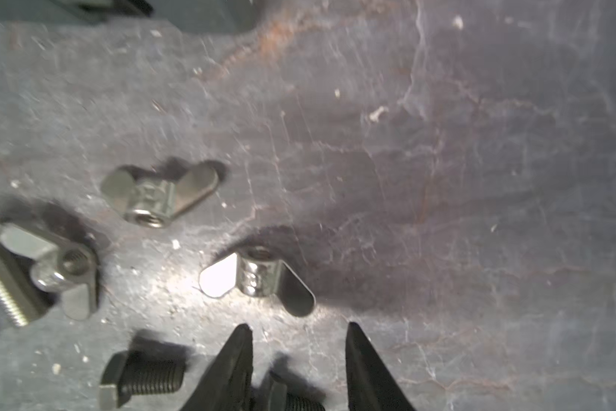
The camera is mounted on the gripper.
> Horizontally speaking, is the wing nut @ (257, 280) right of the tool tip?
No
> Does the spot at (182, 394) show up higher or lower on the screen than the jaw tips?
Lower
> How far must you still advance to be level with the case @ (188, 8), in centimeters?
4.3
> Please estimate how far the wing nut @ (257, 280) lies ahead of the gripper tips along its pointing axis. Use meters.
0.021
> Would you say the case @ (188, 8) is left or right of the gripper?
left
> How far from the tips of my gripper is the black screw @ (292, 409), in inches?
1.9
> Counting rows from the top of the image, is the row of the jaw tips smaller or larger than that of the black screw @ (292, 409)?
Smaller
